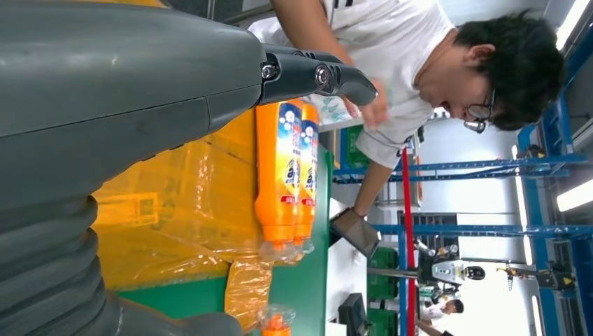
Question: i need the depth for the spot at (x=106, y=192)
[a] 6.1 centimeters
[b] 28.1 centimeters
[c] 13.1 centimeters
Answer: [b] 28.1 centimeters

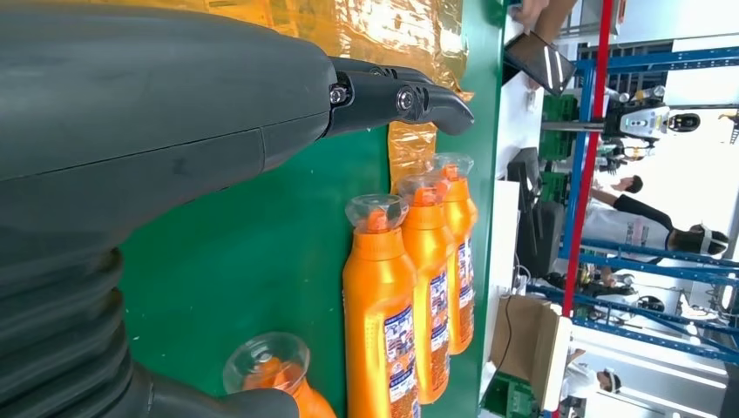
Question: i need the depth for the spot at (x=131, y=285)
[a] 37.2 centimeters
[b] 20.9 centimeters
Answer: [b] 20.9 centimeters

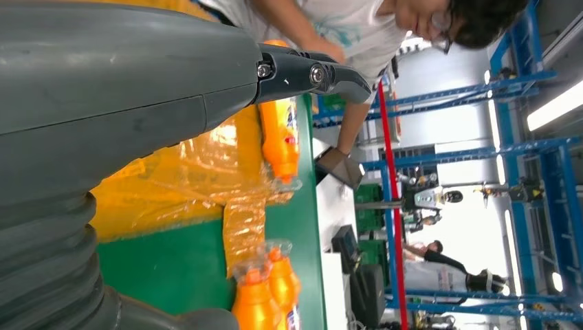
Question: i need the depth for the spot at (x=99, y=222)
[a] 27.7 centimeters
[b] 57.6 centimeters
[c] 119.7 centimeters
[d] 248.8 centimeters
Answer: [a] 27.7 centimeters

